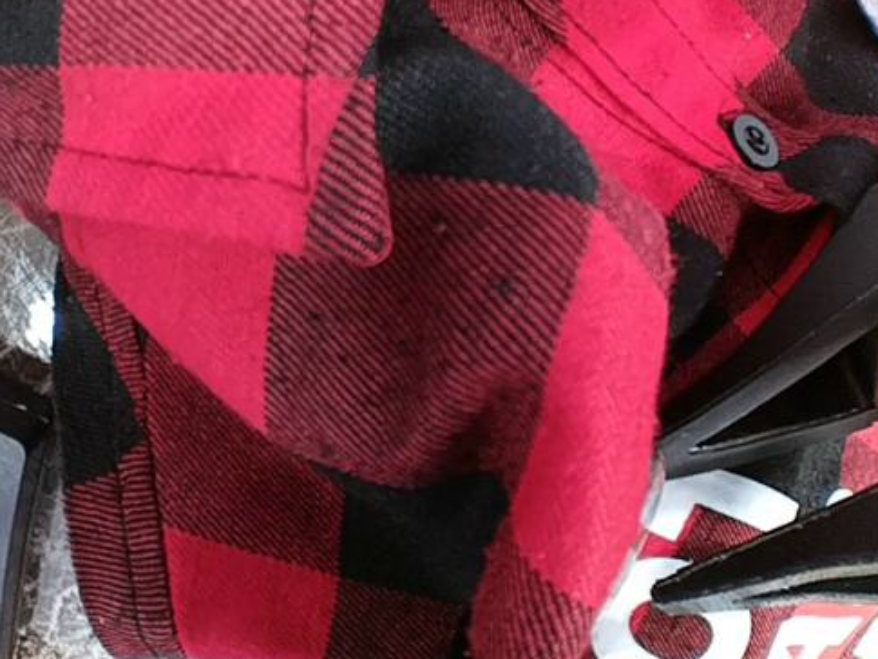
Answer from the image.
### If the camera image were accidentally flipped horizontally once, which side of the gripper would the small dark button at (753, 140) be on, left or right?
left

### If you ran np.flipud on the photo, which side would the small dark button at (753, 140) appear on, left or right?
right

